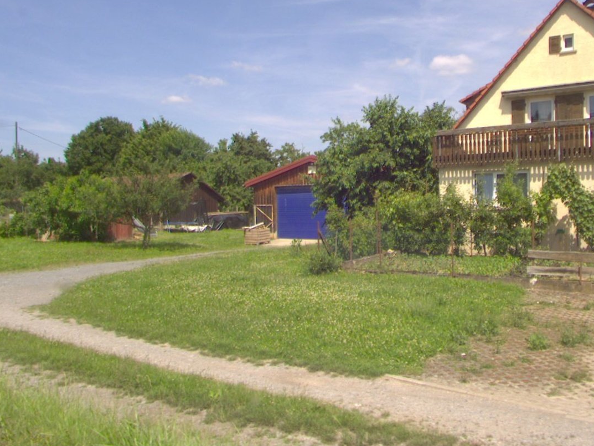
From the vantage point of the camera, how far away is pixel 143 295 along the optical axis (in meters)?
11.2

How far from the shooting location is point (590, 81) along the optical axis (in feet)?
62.6

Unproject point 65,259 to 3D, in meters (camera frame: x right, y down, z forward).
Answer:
(-8.74, 1.31, 21.37)

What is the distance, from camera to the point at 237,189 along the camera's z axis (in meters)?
51.8

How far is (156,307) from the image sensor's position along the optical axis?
10.0 meters

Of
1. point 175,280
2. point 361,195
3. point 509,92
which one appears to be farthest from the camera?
point 361,195

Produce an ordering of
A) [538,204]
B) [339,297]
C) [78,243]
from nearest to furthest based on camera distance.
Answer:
[339,297] → [538,204] → [78,243]

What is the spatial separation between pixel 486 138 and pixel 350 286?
10.1 meters

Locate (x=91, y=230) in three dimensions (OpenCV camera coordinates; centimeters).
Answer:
(-1081, 35, 2968)

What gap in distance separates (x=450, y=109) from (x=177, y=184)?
1403cm

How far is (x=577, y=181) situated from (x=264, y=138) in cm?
5761

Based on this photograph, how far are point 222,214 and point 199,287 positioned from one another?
34.6 m

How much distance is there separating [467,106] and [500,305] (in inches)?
609

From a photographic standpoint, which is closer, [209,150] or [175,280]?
[175,280]

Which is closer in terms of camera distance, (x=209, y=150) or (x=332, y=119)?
(x=209, y=150)

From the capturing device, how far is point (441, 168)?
20.5m

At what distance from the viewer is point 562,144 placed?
17.7 meters

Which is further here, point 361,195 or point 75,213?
point 75,213

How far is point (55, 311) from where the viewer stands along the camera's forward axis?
10390 mm

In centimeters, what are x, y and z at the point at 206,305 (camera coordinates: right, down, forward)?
(-165, 145, 1022)

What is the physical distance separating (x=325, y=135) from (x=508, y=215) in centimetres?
4771

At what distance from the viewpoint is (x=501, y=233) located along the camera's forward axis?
17.8 metres

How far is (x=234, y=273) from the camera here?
14.1m
